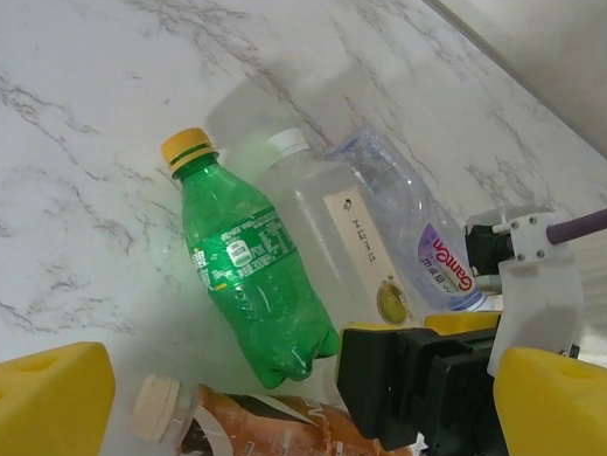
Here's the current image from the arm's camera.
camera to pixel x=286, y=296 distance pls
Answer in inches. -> 10.3 in.
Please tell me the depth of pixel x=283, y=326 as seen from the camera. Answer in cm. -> 26.3 cm.
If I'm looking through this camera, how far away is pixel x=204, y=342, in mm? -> 289 mm.
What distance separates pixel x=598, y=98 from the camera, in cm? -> 59.5 cm.
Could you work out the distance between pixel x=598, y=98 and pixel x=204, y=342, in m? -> 0.594 m.
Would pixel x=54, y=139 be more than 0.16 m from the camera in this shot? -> Yes.
